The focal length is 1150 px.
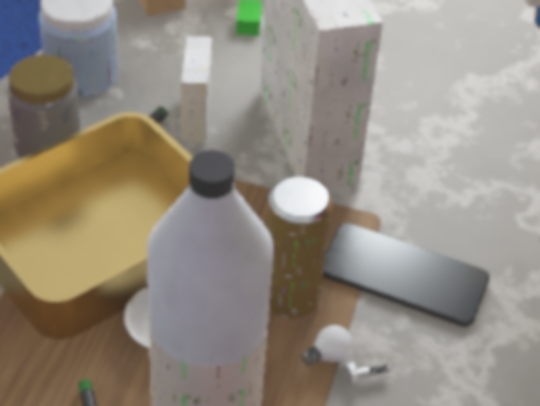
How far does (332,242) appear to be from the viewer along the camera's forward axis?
1121mm

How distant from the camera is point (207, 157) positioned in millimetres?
753

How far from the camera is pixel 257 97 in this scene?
1281 millimetres

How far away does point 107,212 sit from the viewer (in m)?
1.138

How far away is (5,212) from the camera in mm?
1130

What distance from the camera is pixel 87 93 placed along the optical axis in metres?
1.255

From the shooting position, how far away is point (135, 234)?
1120 mm

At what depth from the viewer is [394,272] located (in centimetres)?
109.8

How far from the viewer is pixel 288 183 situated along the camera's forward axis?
3.259ft

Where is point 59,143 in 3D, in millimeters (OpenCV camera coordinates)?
(-211, -59, 1131)

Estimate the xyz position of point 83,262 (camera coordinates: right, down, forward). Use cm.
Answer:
(-17.9, 5.7, 109.0)
